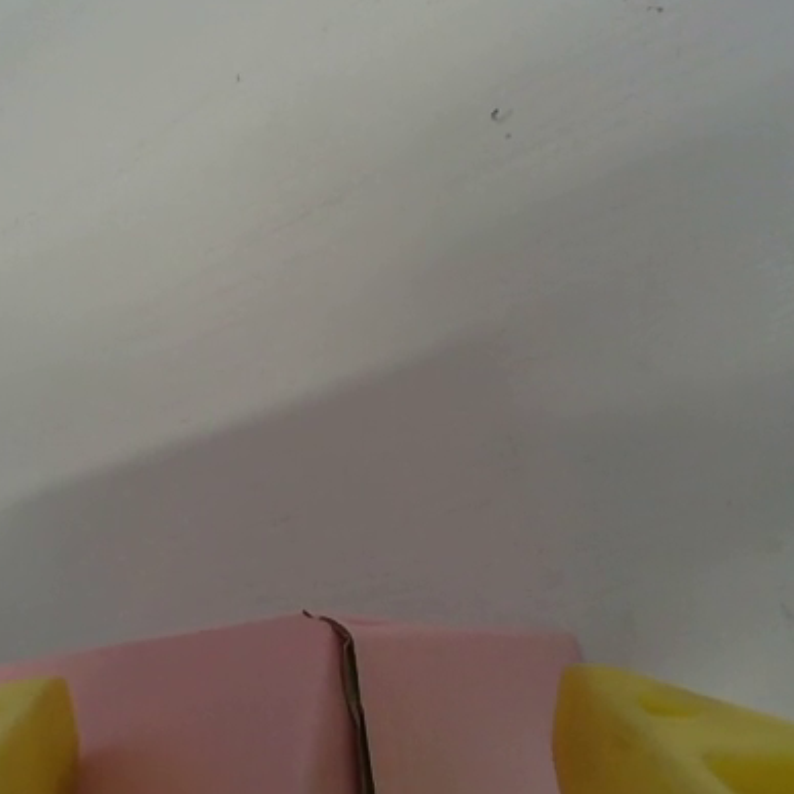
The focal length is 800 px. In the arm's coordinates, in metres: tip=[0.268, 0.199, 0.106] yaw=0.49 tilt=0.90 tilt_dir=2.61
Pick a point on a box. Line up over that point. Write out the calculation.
Box: pixel (234, 750)
Going straight down, the gripper lands at: (307, 704)
Gap right in the image ≈ -0.006 m
Gap up in the image ≈ -0.005 m
Image right, in the arm's axes = (cos(yaw), sin(yaw)) = (cos(0.49), sin(0.49)) = (0.882, 0.471)
Image up, in the arm's axes = (-sin(yaw), cos(yaw)) = (-0.471, 0.882)
Move = gap right × image right + gap up × image up = -0.006 × (0.882, 0.471) + (-0.005) × (-0.471, 0.882) = (-0.003, -0.007) m
Target = tip + move = (0.268, 0.199) + (-0.003, -0.007) = (0.265, 0.192) m
Length of the move = √((-0.003)² + (-0.007)²) = 0.008 m
Lined up already (within 0.02 m)? 0.008 < 0.02, so yes
